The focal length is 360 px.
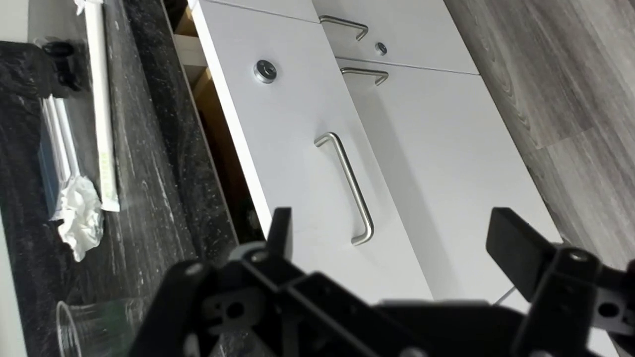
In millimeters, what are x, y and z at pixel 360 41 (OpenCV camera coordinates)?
(68, -234, 617)

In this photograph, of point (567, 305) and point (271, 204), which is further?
point (271, 204)

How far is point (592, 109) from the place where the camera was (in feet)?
2.779

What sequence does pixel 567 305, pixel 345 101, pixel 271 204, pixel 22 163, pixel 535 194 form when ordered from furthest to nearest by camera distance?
1. pixel 535 194
2. pixel 22 163
3. pixel 345 101
4. pixel 271 204
5. pixel 567 305

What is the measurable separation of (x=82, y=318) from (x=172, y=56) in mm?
313

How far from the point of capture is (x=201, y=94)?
0.393 meters

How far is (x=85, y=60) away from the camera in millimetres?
482

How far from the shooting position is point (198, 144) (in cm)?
33.6

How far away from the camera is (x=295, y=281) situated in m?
0.095

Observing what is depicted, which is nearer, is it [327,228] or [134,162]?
[327,228]

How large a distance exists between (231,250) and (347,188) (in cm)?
12.7

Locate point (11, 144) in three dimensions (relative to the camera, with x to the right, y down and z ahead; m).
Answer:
(-0.658, -0.075, 0.775)

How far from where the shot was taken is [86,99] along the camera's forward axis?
508mm

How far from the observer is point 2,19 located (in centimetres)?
81.4

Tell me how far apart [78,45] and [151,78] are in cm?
26.1

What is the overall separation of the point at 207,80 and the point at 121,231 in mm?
229

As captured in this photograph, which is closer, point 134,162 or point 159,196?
point 159,196

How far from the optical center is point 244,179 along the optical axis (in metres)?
0.338

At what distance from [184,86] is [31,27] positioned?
0.721 metres

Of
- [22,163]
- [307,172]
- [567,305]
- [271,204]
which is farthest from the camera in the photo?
[22,163]

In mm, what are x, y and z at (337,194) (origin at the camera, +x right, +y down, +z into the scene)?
(16, 14, 355)

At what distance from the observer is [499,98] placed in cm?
98.8

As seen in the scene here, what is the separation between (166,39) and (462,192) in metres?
0.519
